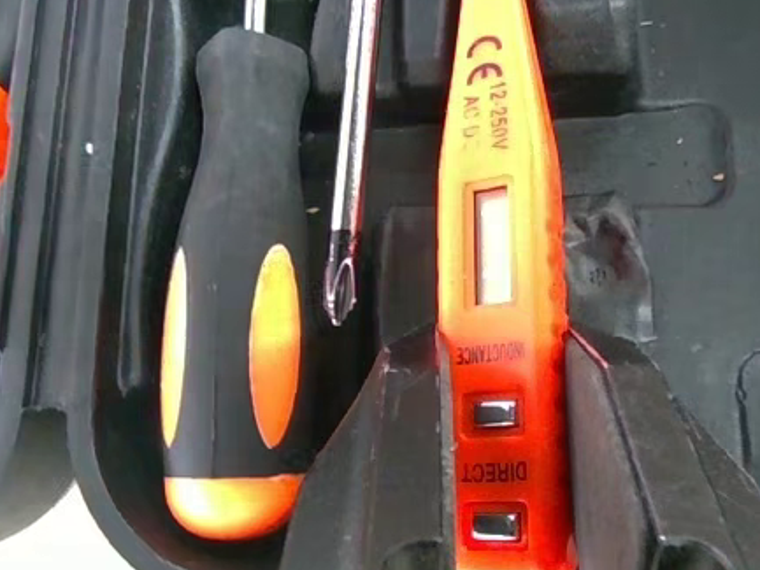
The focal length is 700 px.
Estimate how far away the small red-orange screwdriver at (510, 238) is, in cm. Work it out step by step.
True span ≈ 1.7 cm
Opposite edges: (438, 241), (561, 237)
Span in pixels = sqrt((561 - 438)^2 + (241 - 237)^2) = 123 px
Distance = focal length * true span / span in pixels = 700 * 1.7 / 123 = 9.7 cm
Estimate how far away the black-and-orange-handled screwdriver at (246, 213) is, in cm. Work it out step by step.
True span ≈ 1.9 cm
Opposite edges: (183, 213), (304, 213)
Span in pixels = 304 - 183 = 121 px
Distance = focal length * true span / span in pixels = 700 * 1.9 / 121 = 11.0 cm
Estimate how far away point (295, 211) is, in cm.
11.1
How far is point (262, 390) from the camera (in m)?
0.103
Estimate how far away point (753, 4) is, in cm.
12.3
